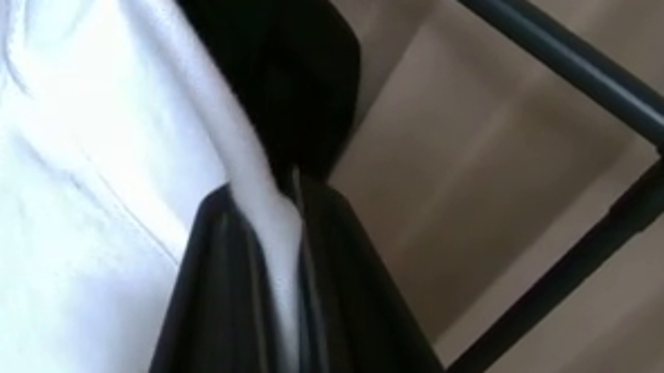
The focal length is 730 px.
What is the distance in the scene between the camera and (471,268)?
80.6 cm

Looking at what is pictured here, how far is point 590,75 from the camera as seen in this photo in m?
0.42

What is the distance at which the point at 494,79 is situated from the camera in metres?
0.70

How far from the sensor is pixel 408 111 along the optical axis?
2.534ft

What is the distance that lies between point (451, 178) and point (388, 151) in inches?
2.99

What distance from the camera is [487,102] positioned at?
717 mm

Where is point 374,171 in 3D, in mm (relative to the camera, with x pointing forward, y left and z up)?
(830, -45, 15)

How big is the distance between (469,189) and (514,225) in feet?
0.18

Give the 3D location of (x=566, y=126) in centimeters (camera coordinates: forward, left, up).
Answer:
(67.4, -20.1, 5.0)

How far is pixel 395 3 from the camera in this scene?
72.7cm

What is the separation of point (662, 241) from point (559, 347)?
0.17 meters

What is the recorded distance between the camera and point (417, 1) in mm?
710

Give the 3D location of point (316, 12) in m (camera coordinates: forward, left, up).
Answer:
(0.735, 0.018, 0.171)

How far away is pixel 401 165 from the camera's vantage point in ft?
2.65

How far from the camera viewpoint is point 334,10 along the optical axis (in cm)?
74.3
